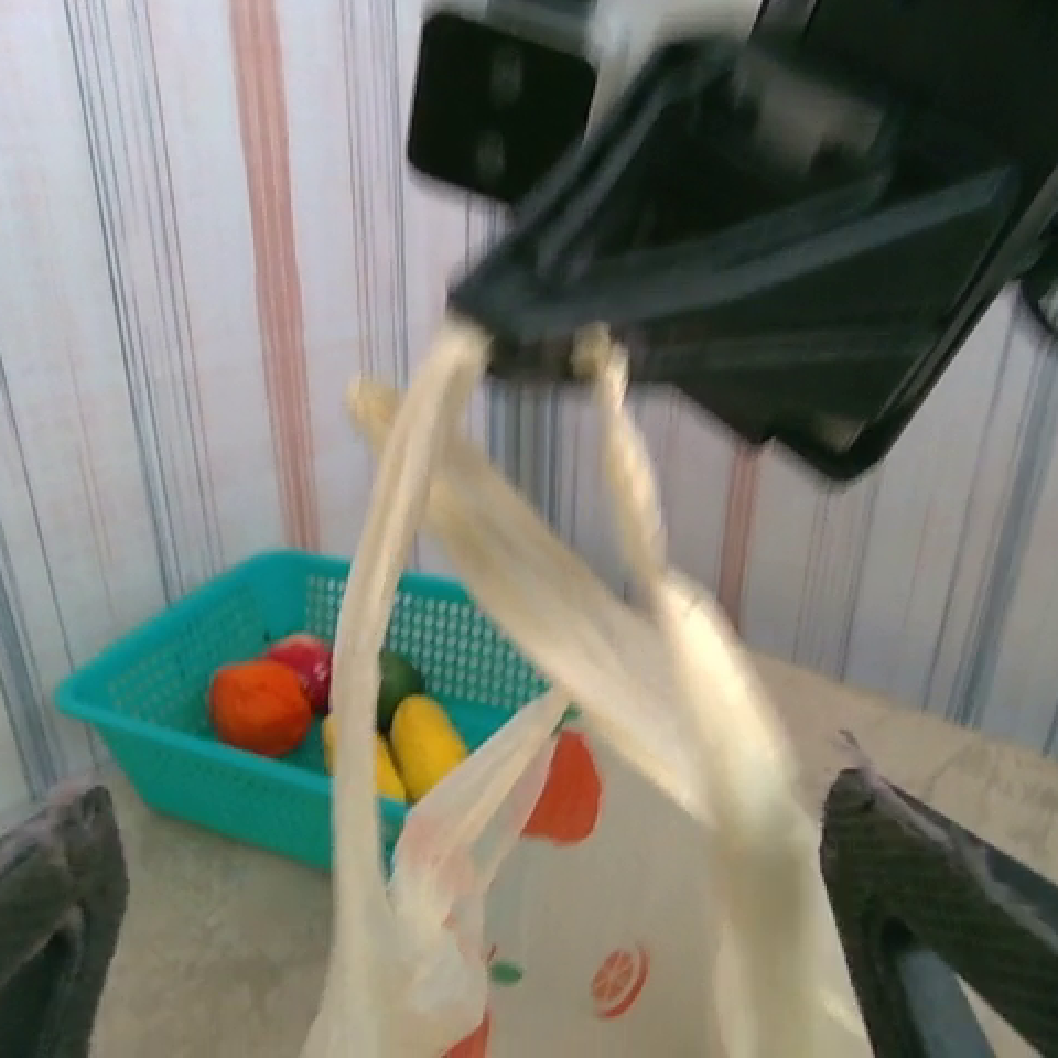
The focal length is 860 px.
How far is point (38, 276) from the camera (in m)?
0.570
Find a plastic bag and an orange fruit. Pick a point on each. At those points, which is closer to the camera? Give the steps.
Plastic bag: pixel (657, 924), depth: about 51.4 cm
Orange fruit: pixel (261, 715), depth: about 62.9 cm
Depths: 51.4 < 62.9
Closer to the camera: plastic bag
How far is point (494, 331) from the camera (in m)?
0.110
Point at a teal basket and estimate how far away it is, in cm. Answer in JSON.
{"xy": [139, 693], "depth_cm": 62.8}
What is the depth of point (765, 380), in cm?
13.1
